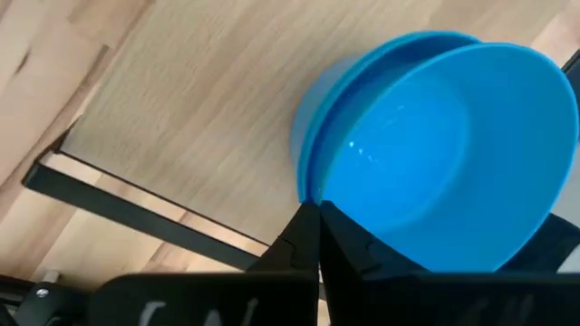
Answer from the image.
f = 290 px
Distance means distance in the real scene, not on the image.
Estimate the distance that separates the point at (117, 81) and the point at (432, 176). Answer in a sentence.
I get 17.0 cm.
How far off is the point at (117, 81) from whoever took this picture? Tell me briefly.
Looks like 12.9 cm.
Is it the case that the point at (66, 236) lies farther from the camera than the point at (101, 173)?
yes
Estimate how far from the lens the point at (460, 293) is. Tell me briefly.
3.4 cm.
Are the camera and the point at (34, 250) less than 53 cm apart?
yes
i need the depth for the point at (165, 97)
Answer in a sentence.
It's about 13.9 cm away.
